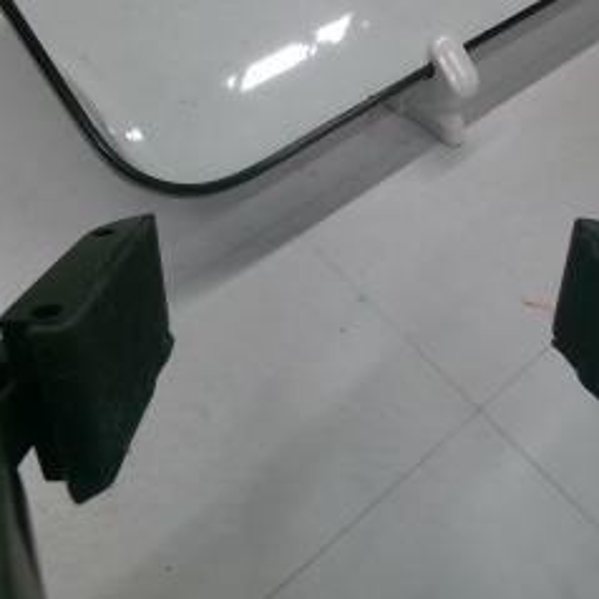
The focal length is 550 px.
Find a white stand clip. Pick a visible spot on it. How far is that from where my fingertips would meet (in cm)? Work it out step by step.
Where the fingertips would meet: at (353, 278), depth ≈ 10.8 cm
White stand clip: at (431, 101), depth ≈ 20.1 cm
Ahead = object depth - fingertip depth = 20.1 - 10.8 = 9.3 cm
Right of the fingertips ≈ 3.3 cm
Down from the fingertips ≈ -6.9 cm
Straight-line distance = √(ahead² + right² + down²) = √(9.3² + 3.3² + (-6.9)²) = 12.0 cm
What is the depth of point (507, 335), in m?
0.170
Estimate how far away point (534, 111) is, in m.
0.223
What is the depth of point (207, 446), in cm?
15.2
